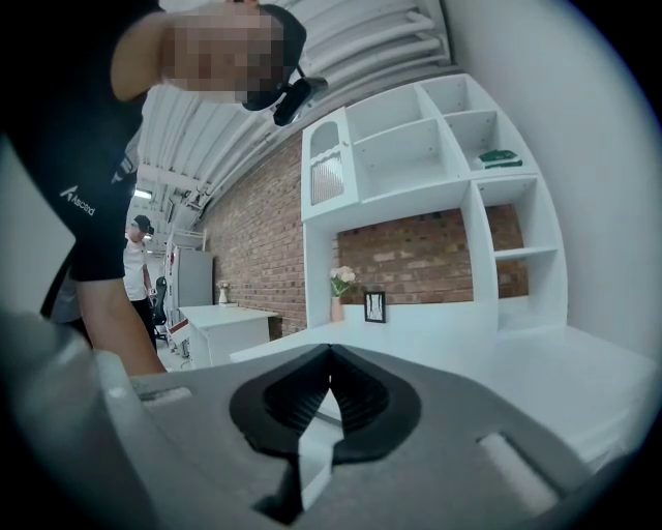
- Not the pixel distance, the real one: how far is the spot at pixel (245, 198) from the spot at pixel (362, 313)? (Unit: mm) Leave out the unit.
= 1938
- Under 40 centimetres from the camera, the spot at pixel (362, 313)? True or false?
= false
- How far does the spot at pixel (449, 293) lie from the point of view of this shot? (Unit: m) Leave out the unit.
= 0.650
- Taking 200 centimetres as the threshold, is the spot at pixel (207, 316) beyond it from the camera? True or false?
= false
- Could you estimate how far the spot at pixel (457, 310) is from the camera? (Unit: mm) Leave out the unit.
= 553
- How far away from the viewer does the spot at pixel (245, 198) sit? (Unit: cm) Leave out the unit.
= 176.8
